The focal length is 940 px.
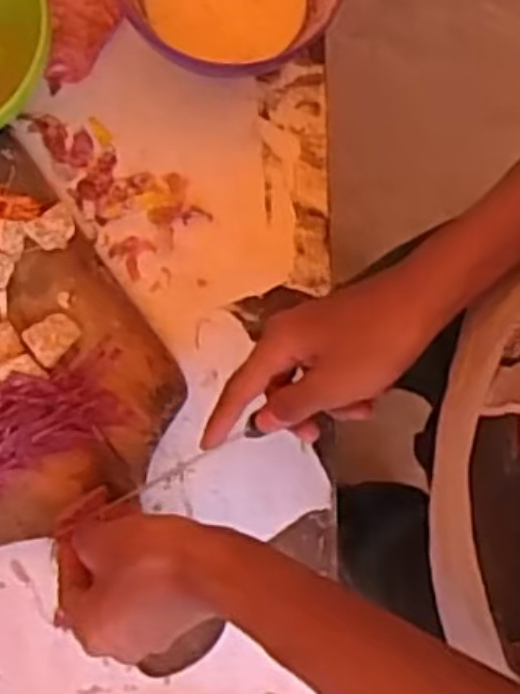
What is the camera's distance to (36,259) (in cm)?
59.6

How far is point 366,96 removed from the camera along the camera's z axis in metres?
1.36

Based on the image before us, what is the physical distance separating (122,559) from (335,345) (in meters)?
0.15

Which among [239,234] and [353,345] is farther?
[239,234]

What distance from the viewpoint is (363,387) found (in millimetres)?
481

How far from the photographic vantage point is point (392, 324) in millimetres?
470

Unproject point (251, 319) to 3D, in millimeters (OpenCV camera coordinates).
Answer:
(-6, -19, 616)

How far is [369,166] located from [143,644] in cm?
95.5

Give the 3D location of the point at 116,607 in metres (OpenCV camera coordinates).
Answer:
(-0.072, 0.129, 0.487)

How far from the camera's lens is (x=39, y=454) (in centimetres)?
57.8

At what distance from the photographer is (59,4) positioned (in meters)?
0.62

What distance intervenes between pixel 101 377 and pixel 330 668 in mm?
255

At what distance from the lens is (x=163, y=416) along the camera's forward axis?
1.938 ft

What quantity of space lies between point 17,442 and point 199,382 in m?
0.12

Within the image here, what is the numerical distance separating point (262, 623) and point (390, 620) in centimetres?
5.4

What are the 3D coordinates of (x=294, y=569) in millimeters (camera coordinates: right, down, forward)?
(16, 99, 440)

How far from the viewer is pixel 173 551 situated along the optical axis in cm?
46.5

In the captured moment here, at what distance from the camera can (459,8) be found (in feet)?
4.59
